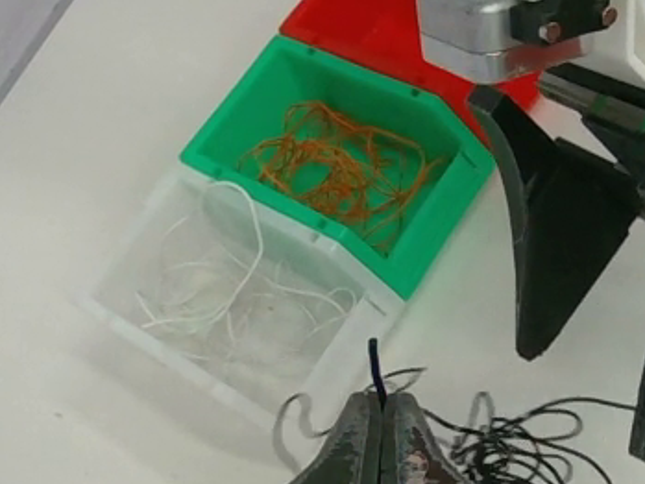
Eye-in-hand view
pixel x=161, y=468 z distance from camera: 0.547 m
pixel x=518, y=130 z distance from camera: 0.296 m
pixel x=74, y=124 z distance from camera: 0.722 m
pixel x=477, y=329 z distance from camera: 0.530 m
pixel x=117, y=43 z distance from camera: 0.756 m
